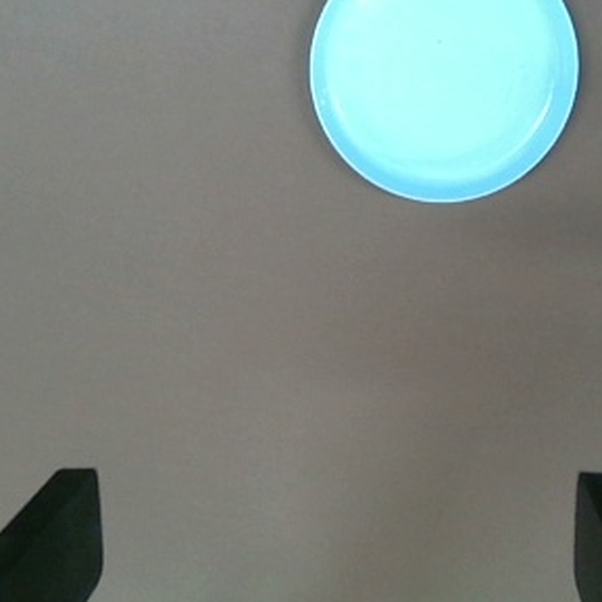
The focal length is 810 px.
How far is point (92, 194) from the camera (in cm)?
60.6
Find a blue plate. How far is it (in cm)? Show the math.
Pixel: (444, 46)
Endpoints: (311, 67), (578, 67)
Apparent size = 578 - 311 = 267 px
Real size ≈ 18.4 cm
Distance = focal length × real size / apparent size = 810 × 18.4 / 267 = 55.8 cm
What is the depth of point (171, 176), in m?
0.600
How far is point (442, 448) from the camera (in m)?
0.655
